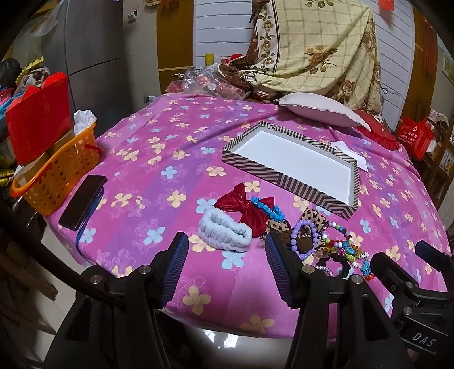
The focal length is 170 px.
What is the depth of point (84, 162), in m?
0.36
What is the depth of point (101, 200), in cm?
31.8
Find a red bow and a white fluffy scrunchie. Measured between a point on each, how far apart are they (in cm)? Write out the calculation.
Red bow: pixel (254, 217), depth ≈ 29.1 cm
White fluffy scrunchie: pixel (218, 230), depth ≈ 24.0 cm
Difference in the image plane ≈ 6.0 cm
Depth difference = 29.1 − 24.0 = 5.1 cm
Straight-line distance = √(difference in the image plane² + depth difference²) = √(6.0² + 5.1²) = 7.9 cm
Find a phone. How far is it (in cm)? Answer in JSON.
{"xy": [81, 200], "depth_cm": 29.9}
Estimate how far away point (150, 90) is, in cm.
135.8
